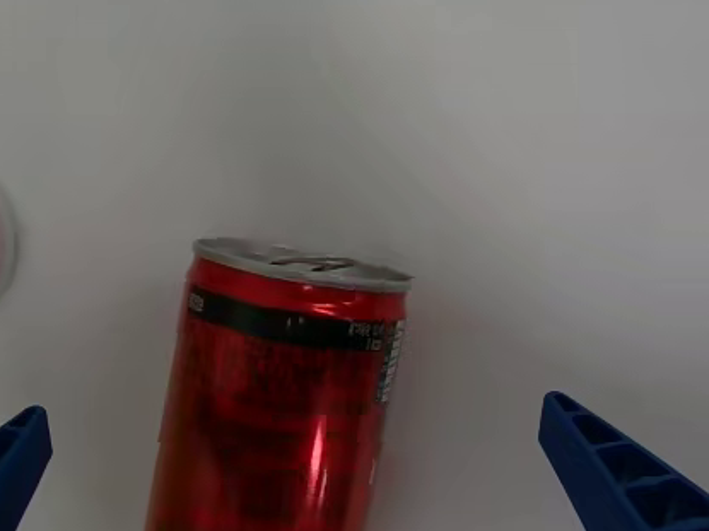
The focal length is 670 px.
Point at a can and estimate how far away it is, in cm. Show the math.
Position in the image: (279, 499)
Opposite edges: (155, 472), (368, 513)
Apparent size = sqrt((368 - 155)**2 + (513 - 472)**2) = 217 px
Real size ~ 4.9 cm
Depth = focal length * real size / apparent size = 670 * 4.9 / 217 = 15.1 cm
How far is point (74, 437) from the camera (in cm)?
20.2
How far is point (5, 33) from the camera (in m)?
0.205
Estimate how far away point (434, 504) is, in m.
0.181
